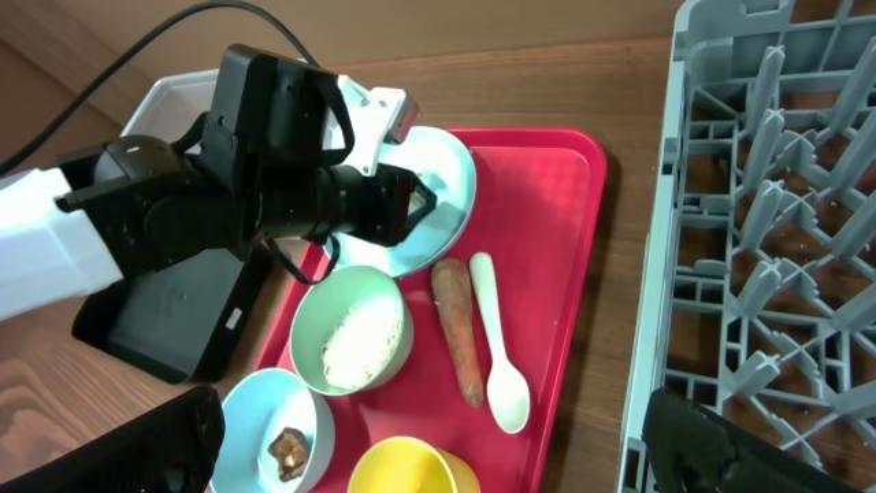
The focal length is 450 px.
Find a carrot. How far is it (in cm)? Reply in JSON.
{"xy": [452, 280], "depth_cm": 38.7}
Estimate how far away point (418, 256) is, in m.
0.429
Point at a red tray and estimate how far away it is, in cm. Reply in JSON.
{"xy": [539, 165], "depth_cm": 43.6}
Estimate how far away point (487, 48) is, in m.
0.539
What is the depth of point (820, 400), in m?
0.266
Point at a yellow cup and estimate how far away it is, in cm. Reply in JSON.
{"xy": [403, 466], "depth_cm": 31.0}
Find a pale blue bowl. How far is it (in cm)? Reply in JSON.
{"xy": [271, 403], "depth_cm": 42.2}
